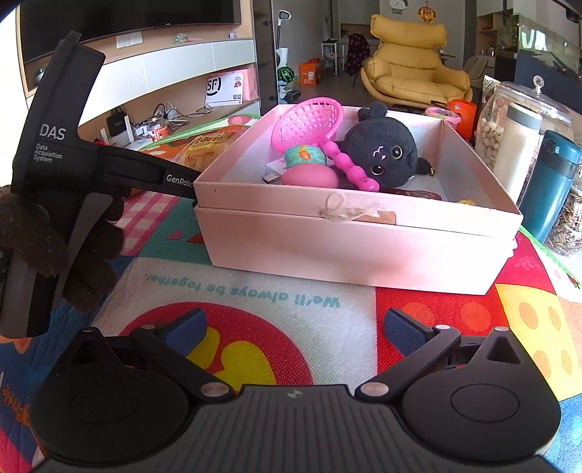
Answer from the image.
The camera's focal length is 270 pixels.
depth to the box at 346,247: 152 millimetres
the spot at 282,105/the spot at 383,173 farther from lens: the spot at 282,105
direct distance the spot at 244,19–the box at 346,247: 2177 millimetres
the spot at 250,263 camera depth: 178 millimetres
